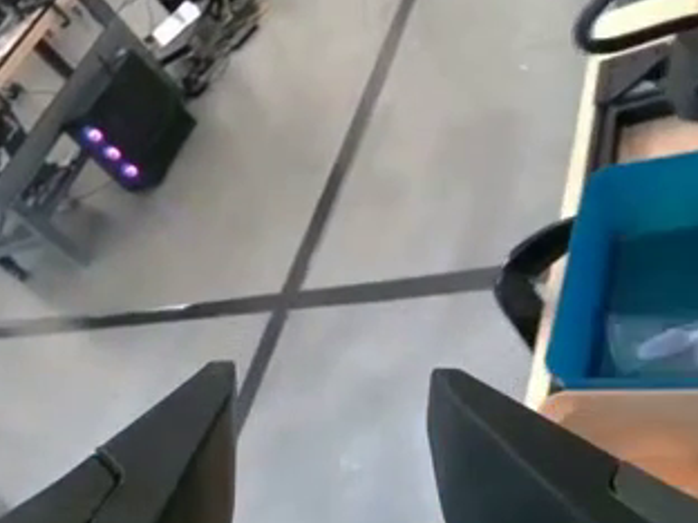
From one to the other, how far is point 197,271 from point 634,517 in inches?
107.31

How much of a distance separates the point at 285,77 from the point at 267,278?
1.33m

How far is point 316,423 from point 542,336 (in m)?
1.38

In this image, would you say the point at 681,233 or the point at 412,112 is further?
the point at 412,112

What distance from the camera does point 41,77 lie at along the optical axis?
11.911 feet

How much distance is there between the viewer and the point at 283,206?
8.794 feet

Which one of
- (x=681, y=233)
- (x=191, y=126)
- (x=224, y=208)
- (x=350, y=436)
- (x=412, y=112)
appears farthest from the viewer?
(x=191, y=126)

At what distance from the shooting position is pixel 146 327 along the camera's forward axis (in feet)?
8.76

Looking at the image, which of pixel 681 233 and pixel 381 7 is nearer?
pixel 681 233

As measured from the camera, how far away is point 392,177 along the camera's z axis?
239.3cm

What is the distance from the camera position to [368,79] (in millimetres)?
2928

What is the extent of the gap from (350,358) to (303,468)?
1.065 ft

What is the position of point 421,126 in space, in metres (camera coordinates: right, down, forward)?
(0.236, -0.454, 2.494)

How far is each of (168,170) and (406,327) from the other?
6.420ft

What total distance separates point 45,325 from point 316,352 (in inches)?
67.71

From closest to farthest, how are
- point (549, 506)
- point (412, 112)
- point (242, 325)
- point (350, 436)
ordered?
point (549, 506)
point (350, 436)
point (242, 325)
point (412, 112)

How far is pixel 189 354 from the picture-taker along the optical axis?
7.893ft

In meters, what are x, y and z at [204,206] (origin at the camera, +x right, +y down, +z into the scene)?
(-0.618, -0.232, 3.044)

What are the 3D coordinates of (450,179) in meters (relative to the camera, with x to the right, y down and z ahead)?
(0.296, -0.242, 2.217)

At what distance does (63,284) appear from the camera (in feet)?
11.02

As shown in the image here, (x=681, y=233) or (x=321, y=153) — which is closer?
(x=681, y=233)

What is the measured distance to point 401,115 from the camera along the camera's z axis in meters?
2.61

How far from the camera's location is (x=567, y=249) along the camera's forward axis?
0.57m
